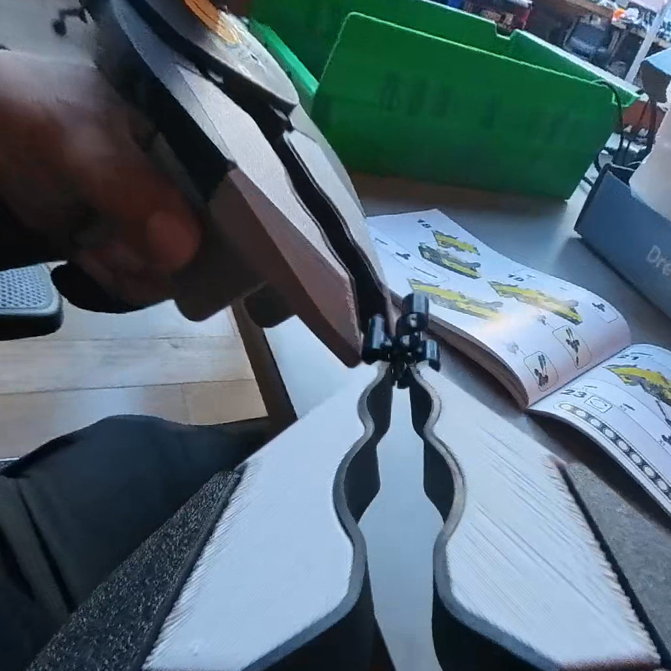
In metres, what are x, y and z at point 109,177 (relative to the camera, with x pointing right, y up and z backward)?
(-0.070, 0.048, -0.194)

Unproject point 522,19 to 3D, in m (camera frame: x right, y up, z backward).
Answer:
(0.274, 0.434, -0.797)

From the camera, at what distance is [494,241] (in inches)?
16.11

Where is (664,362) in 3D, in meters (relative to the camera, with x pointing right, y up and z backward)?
(0.197, -0.017, -0.290)

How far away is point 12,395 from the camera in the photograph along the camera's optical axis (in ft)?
3.580

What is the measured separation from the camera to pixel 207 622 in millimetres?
66

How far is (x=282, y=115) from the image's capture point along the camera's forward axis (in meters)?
0.220

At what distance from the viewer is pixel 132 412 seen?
1.108 m

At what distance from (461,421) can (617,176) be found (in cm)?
41.5

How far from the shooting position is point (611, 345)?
1.000ft

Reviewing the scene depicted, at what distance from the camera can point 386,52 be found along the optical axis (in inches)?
15.55

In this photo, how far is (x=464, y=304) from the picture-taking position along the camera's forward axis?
29.9 centimetres

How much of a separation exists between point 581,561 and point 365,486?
4.3 centimetres

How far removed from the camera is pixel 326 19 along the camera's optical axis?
0.564 meters
